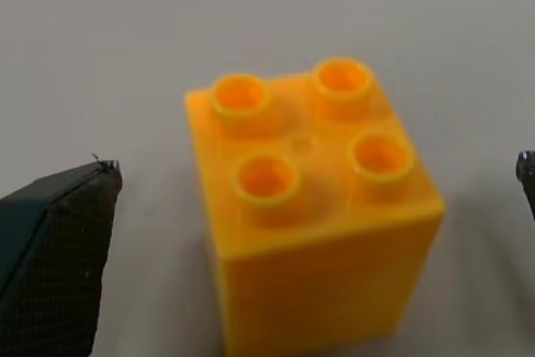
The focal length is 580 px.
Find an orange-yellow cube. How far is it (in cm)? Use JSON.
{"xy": [322, 202], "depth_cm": 7.9}
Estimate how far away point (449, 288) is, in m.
0.102
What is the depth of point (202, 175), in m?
0.083
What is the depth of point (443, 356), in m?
0.095
